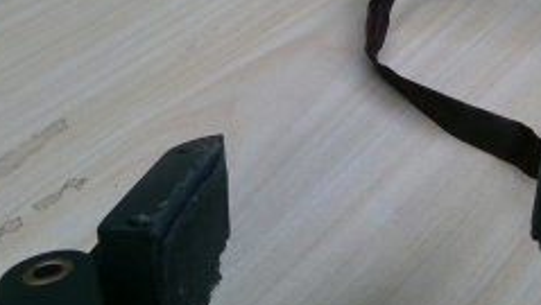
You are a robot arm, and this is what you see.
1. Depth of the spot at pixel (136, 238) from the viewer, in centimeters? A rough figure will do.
7 centimeters.
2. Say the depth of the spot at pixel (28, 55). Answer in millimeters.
214 millimeters.
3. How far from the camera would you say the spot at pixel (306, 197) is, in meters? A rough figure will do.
0.17 meters.
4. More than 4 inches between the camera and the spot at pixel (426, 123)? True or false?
True.
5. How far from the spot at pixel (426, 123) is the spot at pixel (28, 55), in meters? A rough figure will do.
0.16 meters.
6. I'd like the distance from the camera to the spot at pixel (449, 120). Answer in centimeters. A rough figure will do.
17 centimeters.
